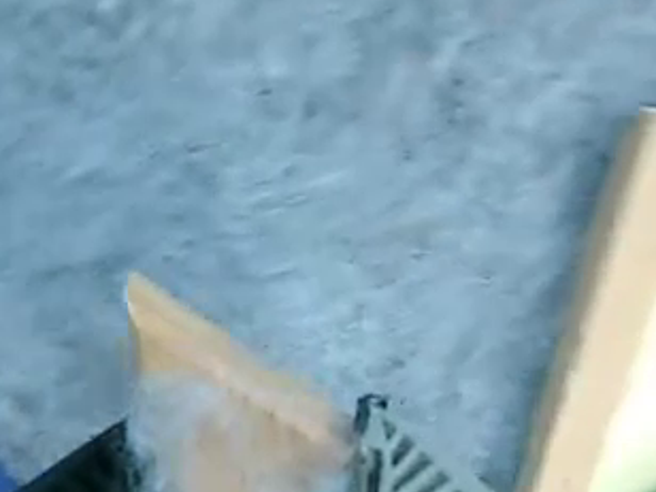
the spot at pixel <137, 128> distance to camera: 141 mm
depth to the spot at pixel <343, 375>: 156 mm
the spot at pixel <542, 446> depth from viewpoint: 156 mm
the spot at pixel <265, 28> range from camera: 139 mm
